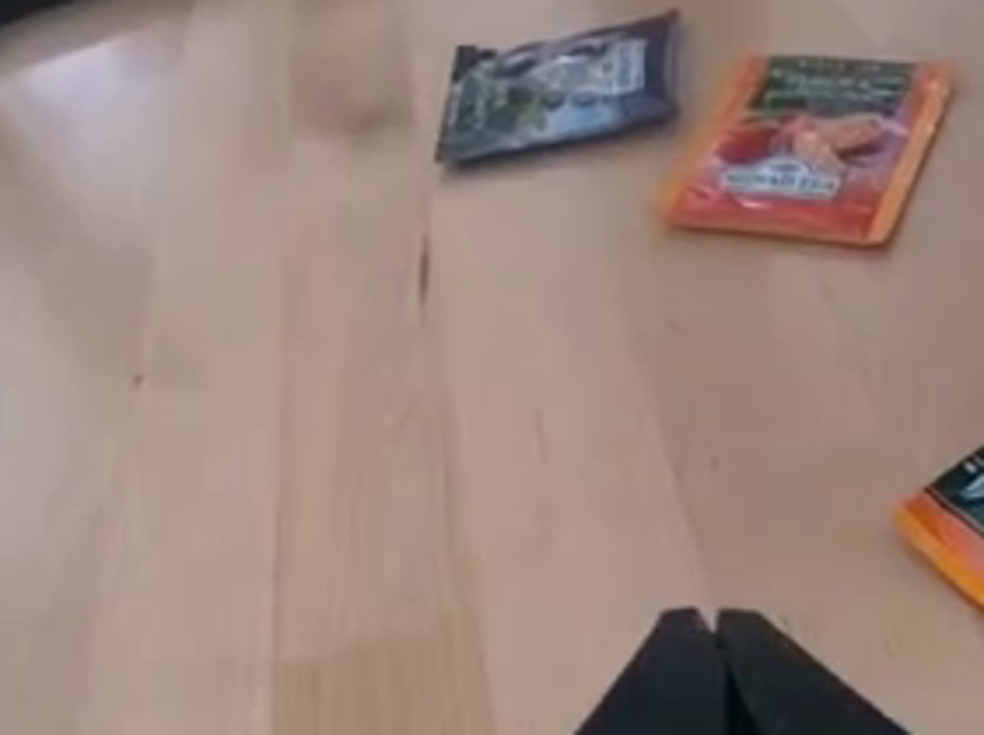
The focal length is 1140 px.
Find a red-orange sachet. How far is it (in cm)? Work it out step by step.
Location: (800, 169)
Edges: (700, 135), (923, 157)
Apparent size = sqrt((923 - 700)^2 + (157 - 135)^2) = 224 px
Physical size ≈ 6.3 cm
Distance = focal length * physical size / apparent size = 1140 * 6.3 / 224 = 32.1 cm
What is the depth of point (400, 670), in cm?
23.5
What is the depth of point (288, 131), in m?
0.395
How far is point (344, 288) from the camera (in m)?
0.325
